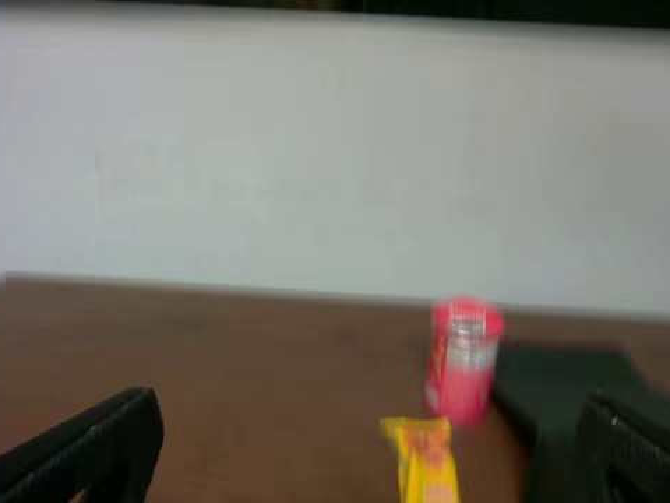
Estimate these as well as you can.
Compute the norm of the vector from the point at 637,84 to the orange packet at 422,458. about 529mm
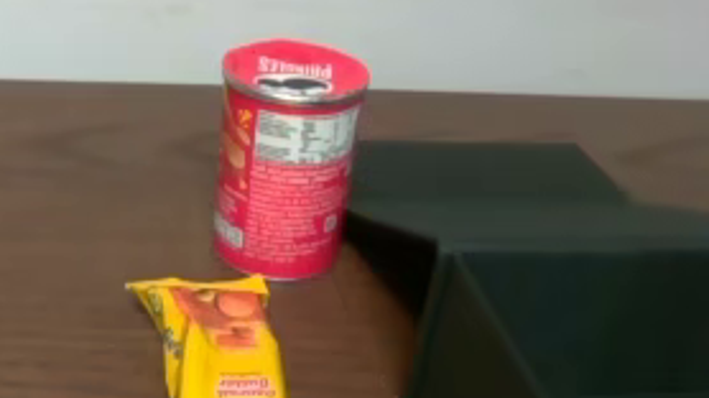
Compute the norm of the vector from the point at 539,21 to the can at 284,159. about 357mm
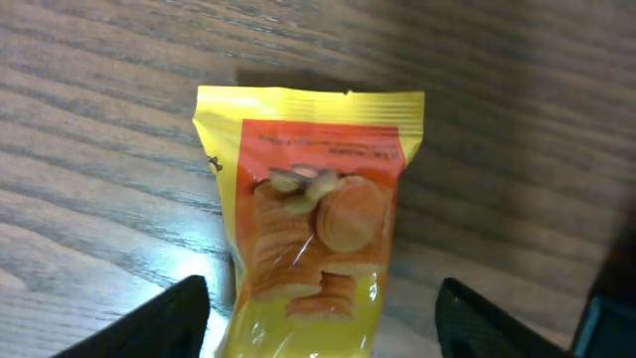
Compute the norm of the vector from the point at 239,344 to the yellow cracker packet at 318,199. about 44mm
